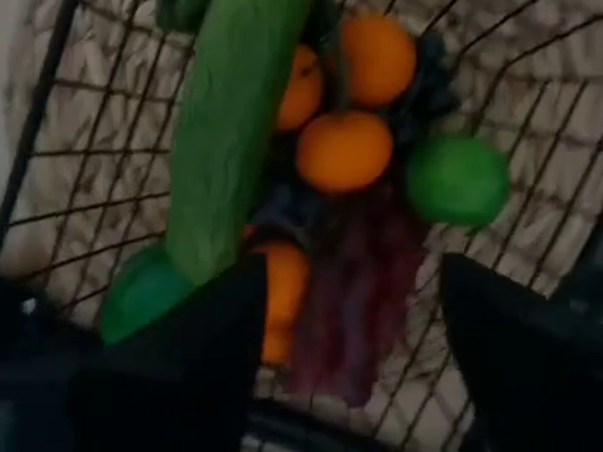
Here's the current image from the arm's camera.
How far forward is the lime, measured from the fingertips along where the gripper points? 4.7 inches
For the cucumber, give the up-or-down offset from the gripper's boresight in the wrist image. 1.1 inches up
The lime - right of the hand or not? Yes
